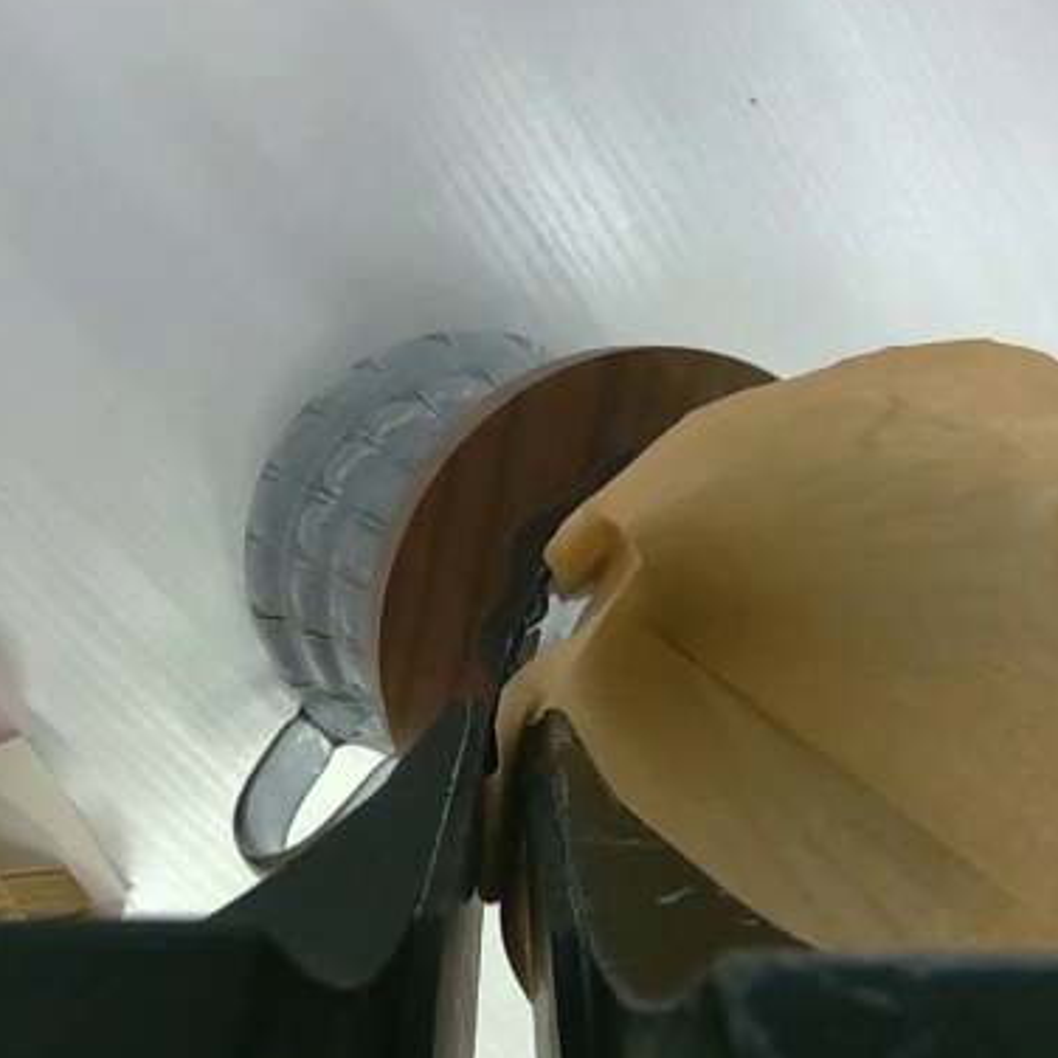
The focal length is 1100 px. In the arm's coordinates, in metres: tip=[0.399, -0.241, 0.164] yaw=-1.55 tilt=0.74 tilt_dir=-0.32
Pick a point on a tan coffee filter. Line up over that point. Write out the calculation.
Tan coffee filter: pixel (870, 665)
Going straight down, the gripper lands at: (440, 671)
Offset right in the image ~ 0.062 m
Offset up in the image ~ 0.004 m
Image right, in the arm's axes = (cos(yaw), sin(yaw)) = (cos(-1.55), sin(-1.55)) = (0.021, -1.000)
Image up, in the arm's axes = (-sin(yaw), cos(yaw)) = (1.000, 0.021)
Move = offset right * image right + offset up * image up = 0.062 * (0.021, -1.000) + 0.004 * (1.000, 0.021) = (0.005, -0.062) m
Goal = tip + move = (0.399, -0.241) + (0.005, -0.062) = (0.404, -0.303) m
Distance to move = sqrt(0.005**2 + (-0.062)**2) = 0.062 m
Lined up before moving (within 0.02 m)? 0.062 >= 0.02, so no
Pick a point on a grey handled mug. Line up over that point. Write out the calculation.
Grey handled mug: pixel (341, 474)
Going straight down, the gripper lands at: (440, 671)
Offset right in the image ~ -0.005 m
Offset up in the image ~ 0.028 m
Image right, in the arm's axes = (cos(yaw), sin(yaw)) = (cos(-1.55), sin(-1.55)) = (0.021, -1.000)
Image up, in the arm's axes = (-sin(yaw), cos(yaw)) = (1.000, 0.021)
Move = offset right * image right + offset up * image up = -0.005 * (0.021, -1.000) + 0.028 * (1.000, 0.021) = (0.028, 0.006) m
Goal = tip + move = (0.399, -0.241) + (0.028, 0.006) = (0.427, -0.235) m
Distance to move = sqrt(0.028**2 + 0.006**2) = 0.029 m
Lined up before moving (within 0.02 m)? 0.029 >= 0.02, so no
